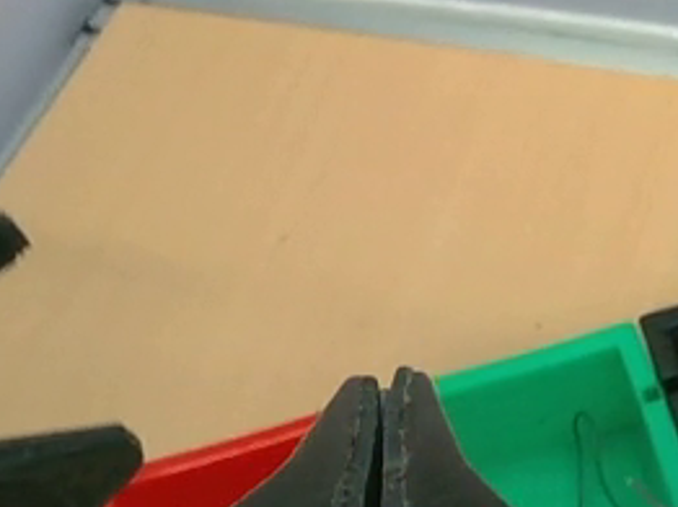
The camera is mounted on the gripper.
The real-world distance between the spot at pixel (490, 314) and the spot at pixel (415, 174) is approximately 10.5 centimeters.
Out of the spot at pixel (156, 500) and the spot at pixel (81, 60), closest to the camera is the spot at pixel (156, 500).
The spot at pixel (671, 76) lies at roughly 57.1 centimeters from the camera.
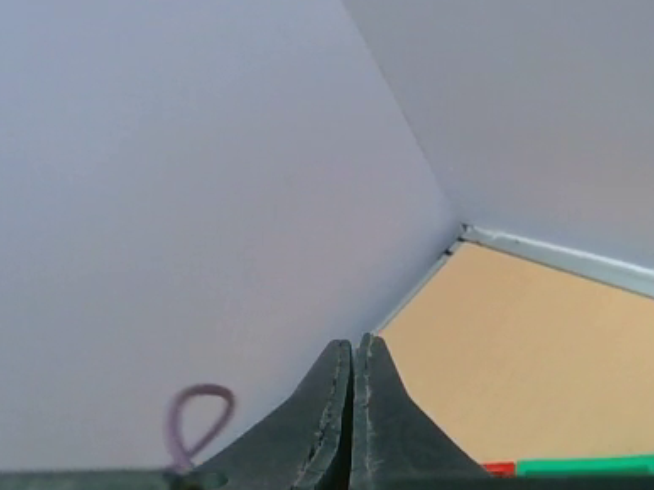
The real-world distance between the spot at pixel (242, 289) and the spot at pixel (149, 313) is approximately 11.4 centimeters.
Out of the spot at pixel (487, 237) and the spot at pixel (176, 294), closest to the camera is the spot at pixel (176, 294).
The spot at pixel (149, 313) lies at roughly 77.2 centimeters from the camera.
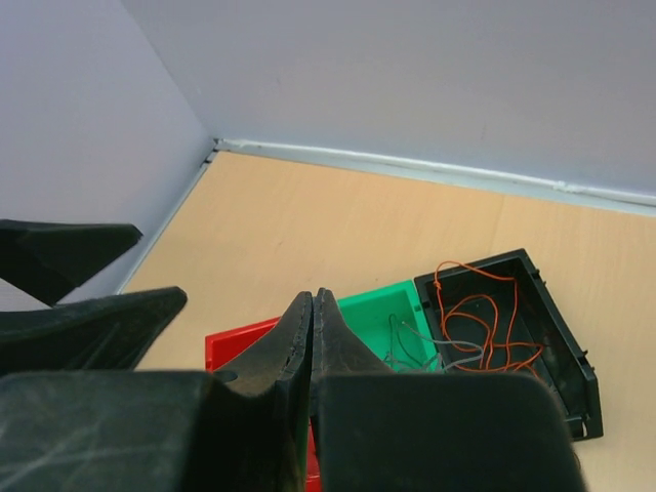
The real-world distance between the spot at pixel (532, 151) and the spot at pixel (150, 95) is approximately 57.6 centimeters.
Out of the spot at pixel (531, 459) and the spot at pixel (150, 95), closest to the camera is the spot at pixel (531, 459).
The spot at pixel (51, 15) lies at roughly 49.9 centimeters from the camera.
